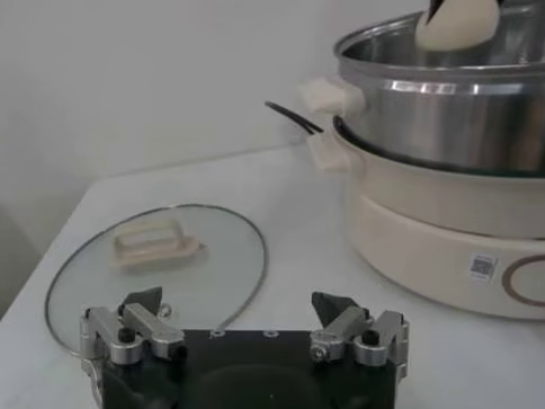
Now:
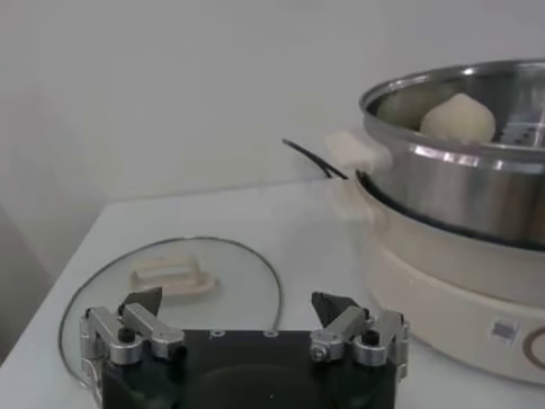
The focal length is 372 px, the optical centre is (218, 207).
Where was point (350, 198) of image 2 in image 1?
[328, 148]
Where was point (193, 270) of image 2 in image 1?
[176, 235]
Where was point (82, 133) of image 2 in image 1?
[61, 107]
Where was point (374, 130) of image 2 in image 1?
[348, 72]
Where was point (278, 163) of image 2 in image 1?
[263, 129]
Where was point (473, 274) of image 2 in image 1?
[453, 211]
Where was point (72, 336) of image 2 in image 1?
[60, 309]
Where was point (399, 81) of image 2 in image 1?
[375, 28]
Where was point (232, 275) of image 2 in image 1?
[217, 239]
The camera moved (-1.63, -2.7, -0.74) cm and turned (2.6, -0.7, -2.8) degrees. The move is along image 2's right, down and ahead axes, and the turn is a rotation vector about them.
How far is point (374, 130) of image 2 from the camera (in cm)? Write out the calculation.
Same point in image 1: (348, 72)
Lens distortion: small
Without the rotation = (348, 72) rotated by (-2.6, 0.7, 2.8) degrees = (357, 97)
Disparity in y = 97 - 130 = -33 px
Pixels from centre = 97 - 207 = -110 px
Depth = (focal length · move down - pixels from centre · move ahead) / disparity = (372 · (-2.7) - (-110) · (-0.74)) / (-33) = (-1004.4 - 81.4) / (-33) = -1085.8 / (-33) = 32.9 cm
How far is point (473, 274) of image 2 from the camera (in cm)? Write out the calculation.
Same point in image 1: (453, 211)
Lens distortion: small
Without the rotation = (453, 211) rotated by (-2.6, 0.7, 2.8) degrees = (459, 240)
Disparity in y = 240 - 274 = -34 px
Pixels from centre = 240 - 207 = 33 px
Depth = (focal length · move down - pixels from centre · move ahead) / disparity = (372 · (-2.7) - 33 · (-0.74)) / (-34) = (-1004.4 - (-24.42)) / (-34) = -979.98 / (-34) = 28.8 cm
